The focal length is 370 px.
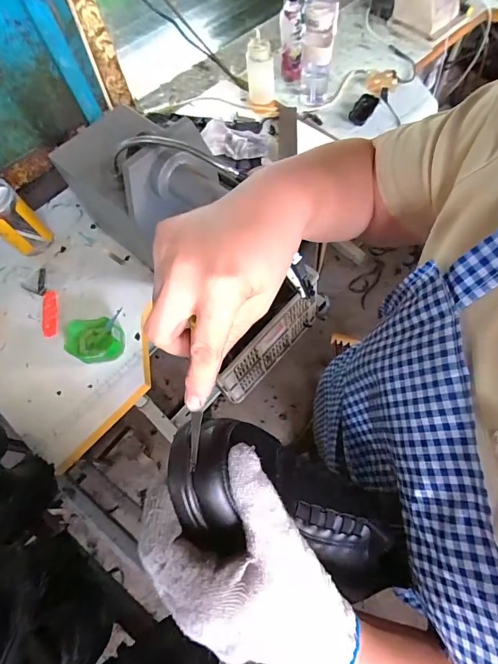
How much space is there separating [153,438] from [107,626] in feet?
2.902

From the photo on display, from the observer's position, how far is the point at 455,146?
239mm

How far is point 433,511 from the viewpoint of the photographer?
23.2cm

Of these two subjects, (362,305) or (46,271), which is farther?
(362,305)

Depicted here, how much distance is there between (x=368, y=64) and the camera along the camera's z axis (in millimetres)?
1106

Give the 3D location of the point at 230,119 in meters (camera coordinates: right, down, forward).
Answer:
(-0.048, -0.615, 1.047)

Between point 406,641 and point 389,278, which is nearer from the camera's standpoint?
point 406,641

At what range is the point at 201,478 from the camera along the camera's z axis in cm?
23.6

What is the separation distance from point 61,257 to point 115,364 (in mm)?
320

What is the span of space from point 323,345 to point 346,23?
119.1 centimetres

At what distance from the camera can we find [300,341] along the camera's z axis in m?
1.621

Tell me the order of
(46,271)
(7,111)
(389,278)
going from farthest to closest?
1. (389,278)
2. (7,111)
3. (46,271)

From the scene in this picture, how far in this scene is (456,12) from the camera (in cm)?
105.8

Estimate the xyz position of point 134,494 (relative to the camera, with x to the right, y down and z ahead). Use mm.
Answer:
(-419, 604, 1417)

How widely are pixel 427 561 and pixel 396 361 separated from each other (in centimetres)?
13.3

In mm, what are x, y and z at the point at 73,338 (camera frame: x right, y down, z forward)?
(-342, 11, 747)

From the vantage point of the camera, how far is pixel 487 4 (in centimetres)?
112.8

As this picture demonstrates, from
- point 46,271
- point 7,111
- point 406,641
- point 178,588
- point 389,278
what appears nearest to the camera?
point 178,588

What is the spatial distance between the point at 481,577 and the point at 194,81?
1.470 metres

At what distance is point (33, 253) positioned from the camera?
0.920 meters

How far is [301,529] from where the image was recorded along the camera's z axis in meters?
0.261

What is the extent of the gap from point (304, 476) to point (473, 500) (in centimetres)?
11.7

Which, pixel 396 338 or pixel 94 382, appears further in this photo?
pixel 94 382
